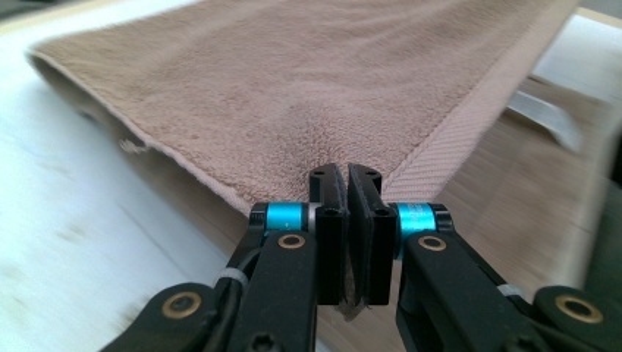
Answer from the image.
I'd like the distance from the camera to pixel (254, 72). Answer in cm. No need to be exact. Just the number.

25

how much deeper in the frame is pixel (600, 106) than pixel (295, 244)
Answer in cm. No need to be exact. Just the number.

25

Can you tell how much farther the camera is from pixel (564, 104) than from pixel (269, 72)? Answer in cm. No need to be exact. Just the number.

7

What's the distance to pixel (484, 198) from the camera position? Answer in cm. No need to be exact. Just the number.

23

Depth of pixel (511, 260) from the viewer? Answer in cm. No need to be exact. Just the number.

20

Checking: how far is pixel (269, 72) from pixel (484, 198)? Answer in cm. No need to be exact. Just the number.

19

